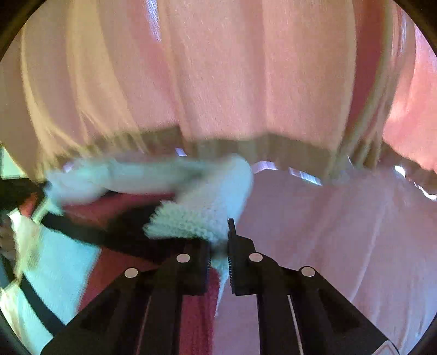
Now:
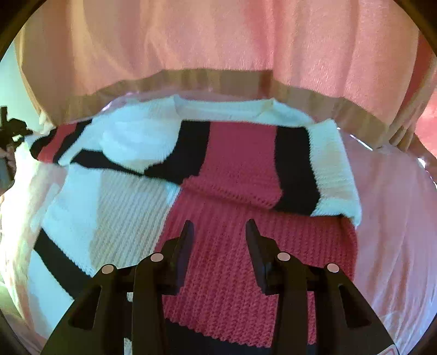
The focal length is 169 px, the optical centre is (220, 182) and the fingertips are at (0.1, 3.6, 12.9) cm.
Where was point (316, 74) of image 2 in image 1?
[220, 118]
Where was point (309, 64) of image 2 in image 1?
[206, 110]
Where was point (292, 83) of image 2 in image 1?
[195, 136]
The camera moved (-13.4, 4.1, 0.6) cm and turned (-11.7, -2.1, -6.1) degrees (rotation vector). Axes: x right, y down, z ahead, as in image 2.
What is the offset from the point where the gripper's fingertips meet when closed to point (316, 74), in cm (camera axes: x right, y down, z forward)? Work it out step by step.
In image 1: (220, 118)
Lens distortion: too large to triangulate
Depth ≈ 19.7 cm
Right of the camera ≈ 15.3 cm
Down from the camera ≈ -17.3 cm
Offset = (right, down, depth) - fingertips = (15.3, -17.3, 19.7) - (0.1, 3.6, 12.9) = (15.2, -20.9, 6.8) cm
Between the fingers? no
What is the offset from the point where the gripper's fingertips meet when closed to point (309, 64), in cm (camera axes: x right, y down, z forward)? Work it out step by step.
In image 1: (206, 110)
Lens distortion: too large to triangulate
Depth ≈ 18.6 cm
Right of the camera ≈ 13.7 cm
Down from the camera ≈ -18.3 cm
Offset = (right, down, depth) - fingertips = (13.7, -18.3, 18.6) - (0.1, 3.6, 12.9) = (13.6, -21.9, 5.7) cm
Between the fingers? no
